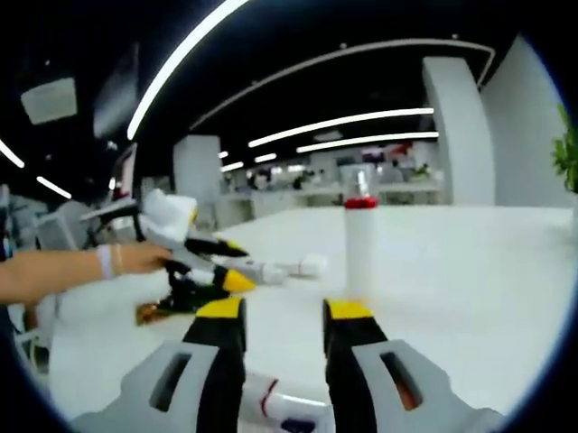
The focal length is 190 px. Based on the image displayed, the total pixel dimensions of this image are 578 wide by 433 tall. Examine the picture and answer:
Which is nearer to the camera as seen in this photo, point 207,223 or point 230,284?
point 230,284

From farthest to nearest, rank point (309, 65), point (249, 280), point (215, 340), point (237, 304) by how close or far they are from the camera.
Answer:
point (309, 65), point (249, 280), point (237, 304), point (215, 340)

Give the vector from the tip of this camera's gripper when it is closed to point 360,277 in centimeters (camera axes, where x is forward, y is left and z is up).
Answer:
(7.4, -7.4, -1.5)

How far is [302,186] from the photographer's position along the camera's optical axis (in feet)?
12.453

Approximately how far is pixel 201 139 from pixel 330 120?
3334 millimetres

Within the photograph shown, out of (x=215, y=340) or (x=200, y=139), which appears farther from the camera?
(x=200, y=139)

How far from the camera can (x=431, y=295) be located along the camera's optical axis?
0.597ft

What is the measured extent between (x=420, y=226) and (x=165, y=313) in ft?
2.081

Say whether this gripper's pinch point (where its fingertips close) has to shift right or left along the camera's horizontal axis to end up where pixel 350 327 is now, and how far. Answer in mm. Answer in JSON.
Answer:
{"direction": "right", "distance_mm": 18}

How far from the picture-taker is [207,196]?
4484 mm

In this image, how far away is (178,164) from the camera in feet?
14.299

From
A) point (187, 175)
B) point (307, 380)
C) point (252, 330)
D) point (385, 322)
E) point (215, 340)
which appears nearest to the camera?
point (215, 340)

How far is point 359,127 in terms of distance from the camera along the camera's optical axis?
435.2 centimetres

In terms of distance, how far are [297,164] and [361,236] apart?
503.3cm

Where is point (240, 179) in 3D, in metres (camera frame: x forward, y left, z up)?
(5.007, 1.230, 1.005)

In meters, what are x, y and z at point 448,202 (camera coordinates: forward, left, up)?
(1.823, -2.097, 0.179)

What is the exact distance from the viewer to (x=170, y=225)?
0.228m

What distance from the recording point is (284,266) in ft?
1.042

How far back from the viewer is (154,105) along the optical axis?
2683mm

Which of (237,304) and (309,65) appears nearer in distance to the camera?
(237,304)

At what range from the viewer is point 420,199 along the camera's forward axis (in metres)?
3.220

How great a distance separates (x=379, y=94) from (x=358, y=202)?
13.545 feet

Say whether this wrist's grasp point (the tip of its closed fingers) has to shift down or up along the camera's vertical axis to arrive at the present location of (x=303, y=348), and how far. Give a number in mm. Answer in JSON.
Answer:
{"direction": "down", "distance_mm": 74}

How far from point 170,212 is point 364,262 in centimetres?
25.2

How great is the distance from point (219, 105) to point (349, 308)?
4.002 meters

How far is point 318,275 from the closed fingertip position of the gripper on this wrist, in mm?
181

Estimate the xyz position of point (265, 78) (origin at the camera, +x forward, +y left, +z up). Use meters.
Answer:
(2.474, 0.339, 2.191)
